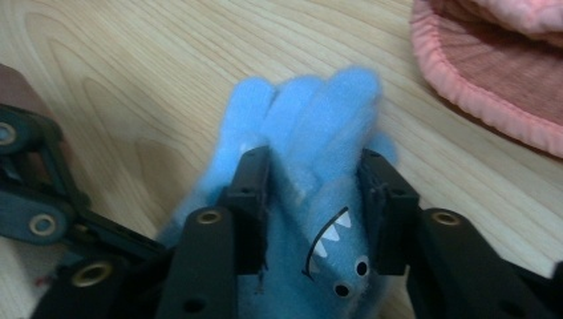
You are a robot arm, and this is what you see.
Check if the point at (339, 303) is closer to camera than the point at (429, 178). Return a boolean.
True

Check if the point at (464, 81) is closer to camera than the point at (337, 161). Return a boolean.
False

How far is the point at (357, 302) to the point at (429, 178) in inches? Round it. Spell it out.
Two inches

